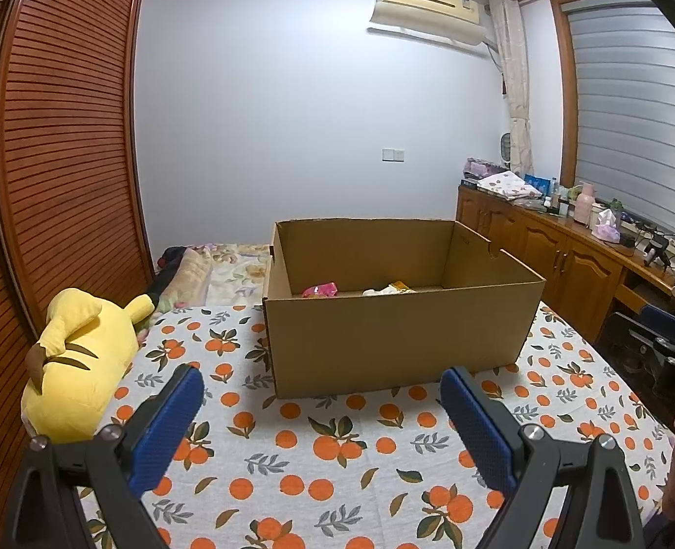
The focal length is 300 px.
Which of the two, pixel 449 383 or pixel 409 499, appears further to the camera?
pixel 409 499

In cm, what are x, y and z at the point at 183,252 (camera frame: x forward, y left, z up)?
(111.5, 62.7, 9.2)

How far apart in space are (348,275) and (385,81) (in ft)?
6.413

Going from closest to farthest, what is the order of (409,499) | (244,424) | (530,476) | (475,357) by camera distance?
(530,476), (409,499), (244,424), (475,357)

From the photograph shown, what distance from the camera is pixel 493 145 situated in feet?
6.981

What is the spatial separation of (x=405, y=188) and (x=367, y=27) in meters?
1.296

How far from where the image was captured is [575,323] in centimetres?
116.3

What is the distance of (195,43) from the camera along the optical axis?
145.6 centimetres

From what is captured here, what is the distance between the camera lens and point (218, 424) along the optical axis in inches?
9.90

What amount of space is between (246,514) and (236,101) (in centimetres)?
216.1

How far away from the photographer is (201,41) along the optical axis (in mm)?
1461

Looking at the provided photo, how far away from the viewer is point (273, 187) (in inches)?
80.27

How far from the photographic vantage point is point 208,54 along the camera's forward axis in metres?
1.520

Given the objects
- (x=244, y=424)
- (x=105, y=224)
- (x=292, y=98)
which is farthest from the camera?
(x=292, y=98)

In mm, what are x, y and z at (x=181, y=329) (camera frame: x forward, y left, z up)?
(390, 225, -79)

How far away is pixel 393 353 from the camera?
0.927ft

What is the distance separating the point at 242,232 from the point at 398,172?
1243 mm

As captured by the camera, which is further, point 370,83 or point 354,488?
point 370,83

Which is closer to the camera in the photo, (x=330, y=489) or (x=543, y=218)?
(x=330, y=489)

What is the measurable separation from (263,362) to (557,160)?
219.3 centimetres

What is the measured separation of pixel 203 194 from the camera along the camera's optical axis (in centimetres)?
195.8

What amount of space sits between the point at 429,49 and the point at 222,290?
87.35 inches

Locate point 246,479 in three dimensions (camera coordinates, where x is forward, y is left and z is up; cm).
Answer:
(20.1, 7.4, -17.1)
